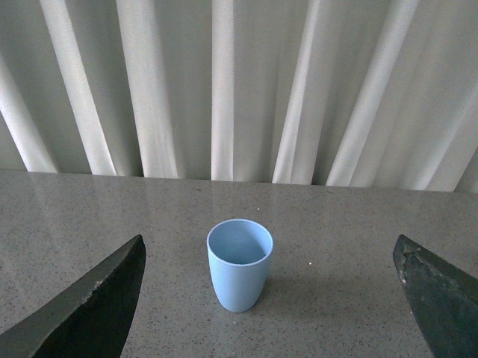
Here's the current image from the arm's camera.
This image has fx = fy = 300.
> How far laterally do the gripper fingers have to travel to be aligned with the blue cup?
left 0.006 m
> What's the distance to the blue cup from the camera position?
0.390 m
